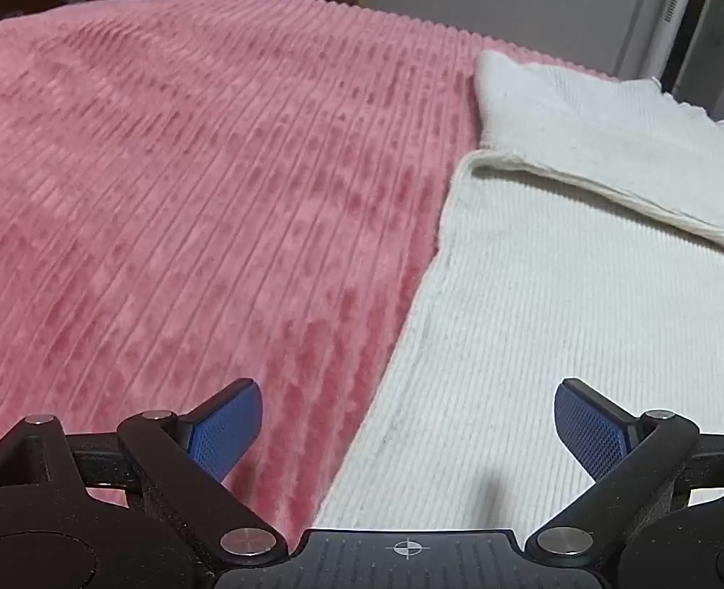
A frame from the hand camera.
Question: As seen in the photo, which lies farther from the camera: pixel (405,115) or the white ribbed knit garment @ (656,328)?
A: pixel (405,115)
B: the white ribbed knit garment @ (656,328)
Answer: A: pixel (405,115)

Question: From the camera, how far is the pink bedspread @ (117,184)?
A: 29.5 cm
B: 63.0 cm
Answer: A: 29.5 cm

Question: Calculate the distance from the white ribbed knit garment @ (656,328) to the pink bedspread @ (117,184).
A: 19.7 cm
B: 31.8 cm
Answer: B: 31.8 cm

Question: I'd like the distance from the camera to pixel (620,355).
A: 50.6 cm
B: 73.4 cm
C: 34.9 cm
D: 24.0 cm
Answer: D: 24.0 cm

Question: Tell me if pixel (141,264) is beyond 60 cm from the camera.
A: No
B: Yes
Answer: A: No

